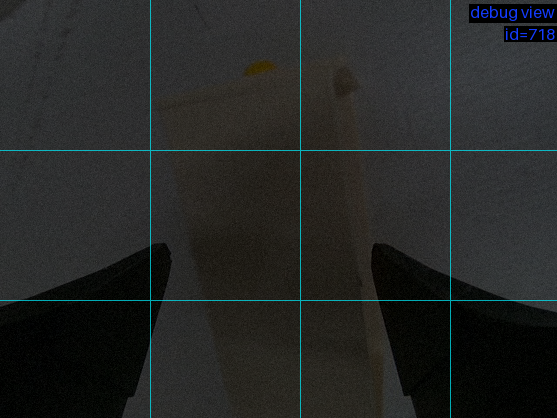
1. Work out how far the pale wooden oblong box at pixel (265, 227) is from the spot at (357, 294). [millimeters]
45
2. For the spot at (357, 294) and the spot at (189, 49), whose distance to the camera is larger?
spot at (189, 49)
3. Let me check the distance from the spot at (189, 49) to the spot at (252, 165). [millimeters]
111
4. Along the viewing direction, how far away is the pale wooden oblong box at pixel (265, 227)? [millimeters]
137
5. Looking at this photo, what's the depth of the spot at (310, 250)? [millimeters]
135
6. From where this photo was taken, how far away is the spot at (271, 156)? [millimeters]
128
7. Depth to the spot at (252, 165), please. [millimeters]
131
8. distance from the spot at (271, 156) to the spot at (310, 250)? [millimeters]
40
